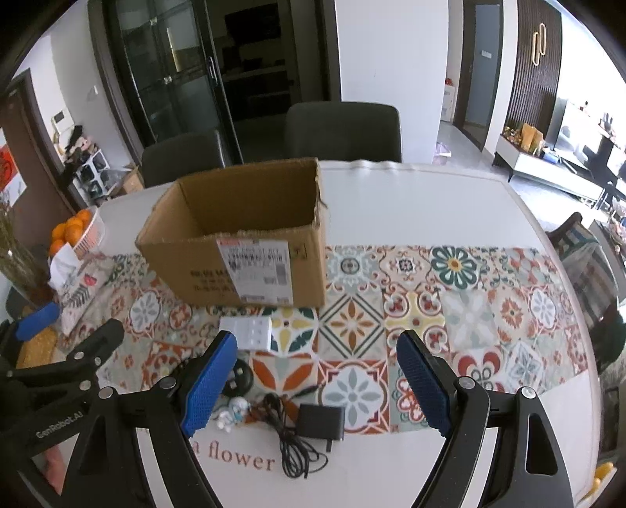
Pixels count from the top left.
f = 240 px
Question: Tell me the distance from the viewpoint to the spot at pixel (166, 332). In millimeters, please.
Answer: I'd estimate 334 mm.

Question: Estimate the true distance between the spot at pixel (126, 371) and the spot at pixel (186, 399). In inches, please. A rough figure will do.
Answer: Straight line: 15 in.

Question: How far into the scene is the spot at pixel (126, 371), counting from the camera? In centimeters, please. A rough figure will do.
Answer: Close to 29 cm.

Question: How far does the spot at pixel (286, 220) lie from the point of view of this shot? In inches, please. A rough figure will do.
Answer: Maybe 16 in.

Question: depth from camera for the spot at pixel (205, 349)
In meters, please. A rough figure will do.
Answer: Maybe 0.31 m.

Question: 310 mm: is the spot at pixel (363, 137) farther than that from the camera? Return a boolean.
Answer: True

